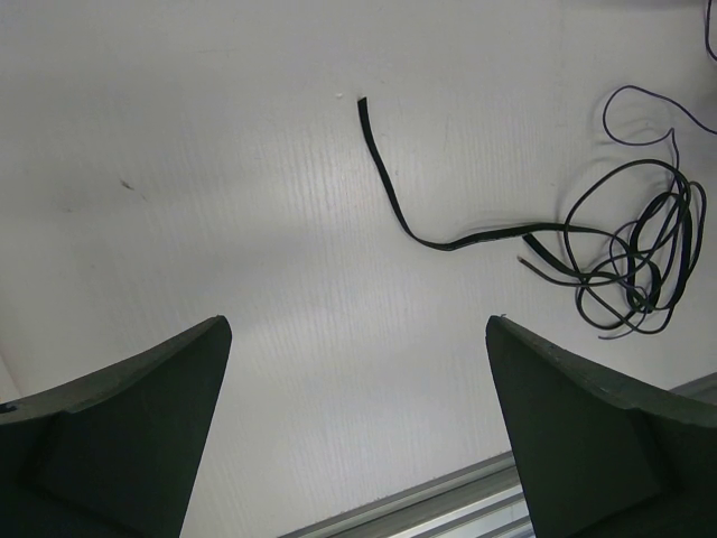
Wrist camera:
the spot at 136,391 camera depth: 0.089 m.
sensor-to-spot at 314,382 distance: 0.309 m.
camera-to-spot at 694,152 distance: 0.371 m.
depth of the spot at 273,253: 0.279 m.
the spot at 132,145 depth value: 0.241 m.
